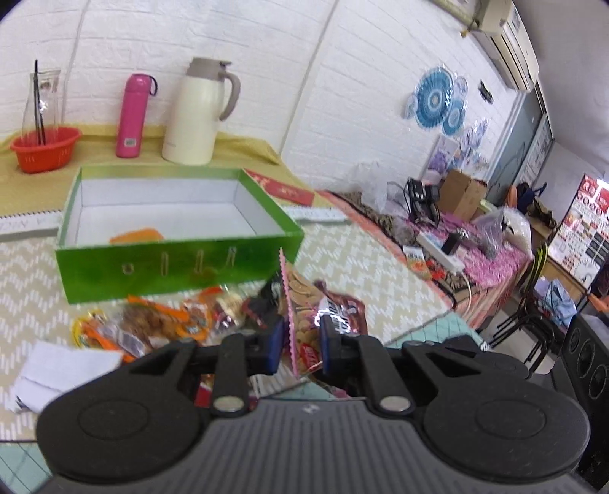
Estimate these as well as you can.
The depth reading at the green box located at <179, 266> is 26.0 cm.
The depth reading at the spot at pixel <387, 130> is 105.4 cm.
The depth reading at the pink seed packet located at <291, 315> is 14.2 cm.
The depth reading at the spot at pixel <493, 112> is 143.7 cm.
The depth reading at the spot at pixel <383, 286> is 44.0 cm.
